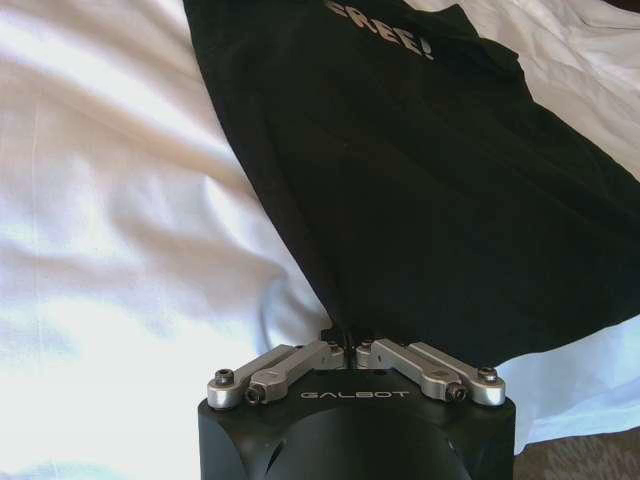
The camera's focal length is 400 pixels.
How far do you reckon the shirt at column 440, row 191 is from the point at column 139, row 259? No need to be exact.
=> roughly 20 centimeters
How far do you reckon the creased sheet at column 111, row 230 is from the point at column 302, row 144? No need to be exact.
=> roughly 13 centimeters
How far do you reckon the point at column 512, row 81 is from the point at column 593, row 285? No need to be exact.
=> roughly 35 centimeters
